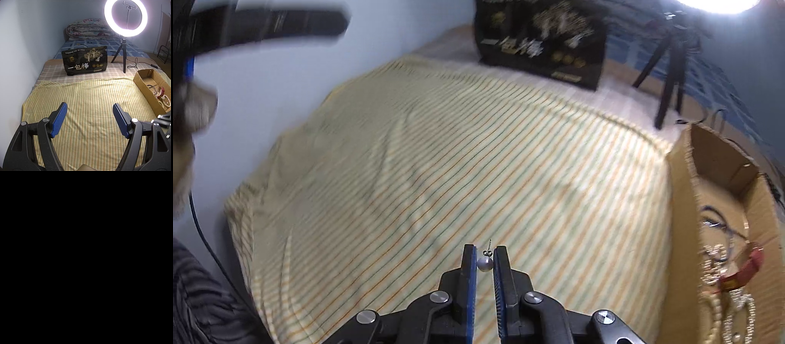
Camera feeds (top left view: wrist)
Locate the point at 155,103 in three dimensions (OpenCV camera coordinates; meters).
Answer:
(0.286, 0.079, 0.233)

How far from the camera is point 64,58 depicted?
384 millimetres

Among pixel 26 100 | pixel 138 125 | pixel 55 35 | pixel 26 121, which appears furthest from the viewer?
pixel 55 35

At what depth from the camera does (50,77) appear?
1.491ft

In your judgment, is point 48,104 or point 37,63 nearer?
point 48,104

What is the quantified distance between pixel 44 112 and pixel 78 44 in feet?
2.748

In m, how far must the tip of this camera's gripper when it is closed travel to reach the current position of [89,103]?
0.195

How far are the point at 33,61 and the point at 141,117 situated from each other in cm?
61.8

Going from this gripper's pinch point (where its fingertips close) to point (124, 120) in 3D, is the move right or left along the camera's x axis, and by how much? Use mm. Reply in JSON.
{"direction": "right", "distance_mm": 37}

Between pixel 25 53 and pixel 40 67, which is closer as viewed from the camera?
pixel 25 53

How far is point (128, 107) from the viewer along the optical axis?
289 mm

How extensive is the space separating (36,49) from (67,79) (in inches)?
11.50

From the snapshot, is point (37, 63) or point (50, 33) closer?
point (37, 63)

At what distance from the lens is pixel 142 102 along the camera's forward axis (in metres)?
0.295

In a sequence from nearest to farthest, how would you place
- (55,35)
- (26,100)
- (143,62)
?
(26,100) < (143,62) < (55,35)

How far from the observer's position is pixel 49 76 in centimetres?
45.7

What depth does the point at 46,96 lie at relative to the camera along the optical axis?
35.0 centimetres

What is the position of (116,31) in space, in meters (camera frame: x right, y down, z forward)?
(0.150, -0.270, 0.319)

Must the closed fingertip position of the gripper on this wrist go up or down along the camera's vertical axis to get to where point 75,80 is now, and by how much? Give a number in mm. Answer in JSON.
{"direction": "up", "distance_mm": 55}

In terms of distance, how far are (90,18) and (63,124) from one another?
123.1cm

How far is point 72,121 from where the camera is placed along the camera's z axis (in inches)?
10.64

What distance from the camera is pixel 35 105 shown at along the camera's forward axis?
0.310 metres

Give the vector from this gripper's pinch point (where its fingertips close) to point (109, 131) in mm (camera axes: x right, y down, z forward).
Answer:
(73, 128, 105)

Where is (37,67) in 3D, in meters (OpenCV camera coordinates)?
(-0.312, -0.114, 0.449)

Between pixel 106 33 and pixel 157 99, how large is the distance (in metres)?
1.066

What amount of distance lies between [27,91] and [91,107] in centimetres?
33.9

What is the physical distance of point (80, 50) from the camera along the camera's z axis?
37.1 cm
